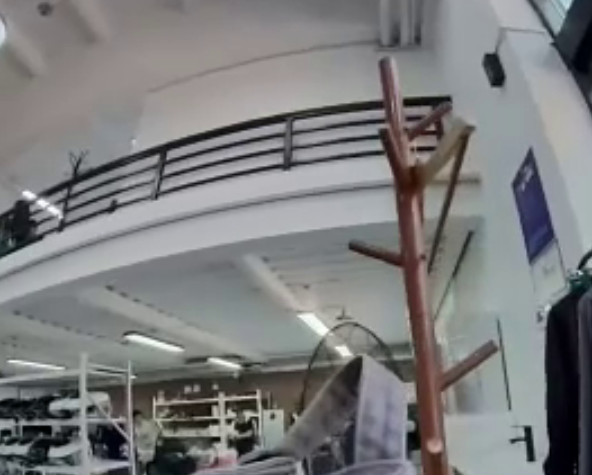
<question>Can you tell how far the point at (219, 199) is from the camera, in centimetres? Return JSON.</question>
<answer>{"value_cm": 269.7}</answer>
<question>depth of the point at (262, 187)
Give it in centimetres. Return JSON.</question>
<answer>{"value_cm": 262.1}</answer>
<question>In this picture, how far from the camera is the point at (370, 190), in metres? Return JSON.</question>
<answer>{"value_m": 2.427}</answer>
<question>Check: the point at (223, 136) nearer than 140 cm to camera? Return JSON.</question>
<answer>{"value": false}</answer>
